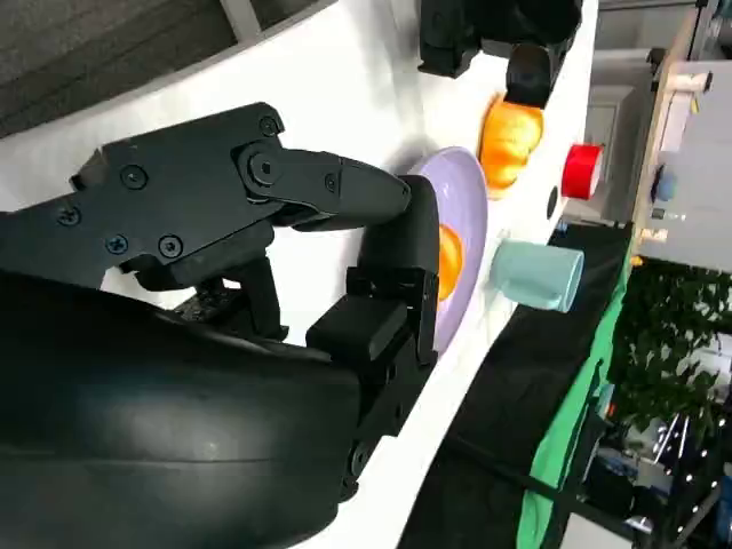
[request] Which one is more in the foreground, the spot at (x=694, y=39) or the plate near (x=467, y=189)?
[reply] the plate near (x=467, y=189)
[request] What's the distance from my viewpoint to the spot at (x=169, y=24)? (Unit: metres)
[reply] 0.995 metres
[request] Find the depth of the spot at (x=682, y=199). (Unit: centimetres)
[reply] 211.2 centimetres
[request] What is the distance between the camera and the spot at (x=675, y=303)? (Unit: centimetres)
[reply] 369.5 centimetres
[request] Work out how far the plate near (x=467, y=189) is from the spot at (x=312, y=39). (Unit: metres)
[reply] 0.219 metres
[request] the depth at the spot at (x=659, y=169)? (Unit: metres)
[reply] 2.079 metres
